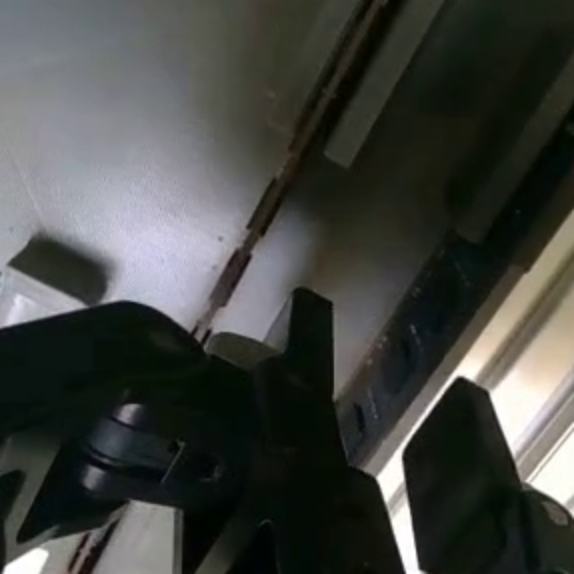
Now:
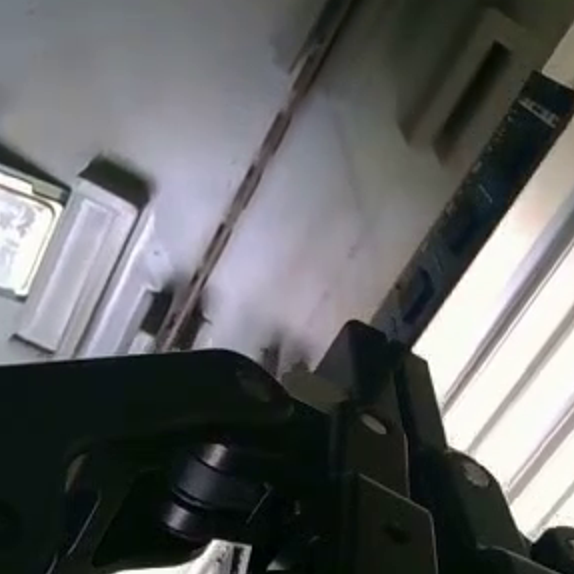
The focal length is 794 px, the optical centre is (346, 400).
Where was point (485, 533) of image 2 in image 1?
on the gripper
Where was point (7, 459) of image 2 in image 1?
on the gripper
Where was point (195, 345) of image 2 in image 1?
hidden
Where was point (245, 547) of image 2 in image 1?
on the gripper
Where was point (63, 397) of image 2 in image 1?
on the gripper
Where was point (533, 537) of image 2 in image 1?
out of view
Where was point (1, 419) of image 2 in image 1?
on the gripper
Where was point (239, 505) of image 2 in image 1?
on the gripper
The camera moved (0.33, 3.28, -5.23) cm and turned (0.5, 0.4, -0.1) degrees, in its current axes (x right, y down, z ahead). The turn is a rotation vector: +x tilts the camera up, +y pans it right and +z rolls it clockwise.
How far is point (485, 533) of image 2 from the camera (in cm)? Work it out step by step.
Match in image 1: it moves with the camera, so can't triangulate
Depth by eye ≈ 10.6 cm
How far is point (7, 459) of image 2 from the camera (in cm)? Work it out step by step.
Match in image 1: it moves with the camera, so can't triangulate
Depth by eye ≈ 8.0 cm
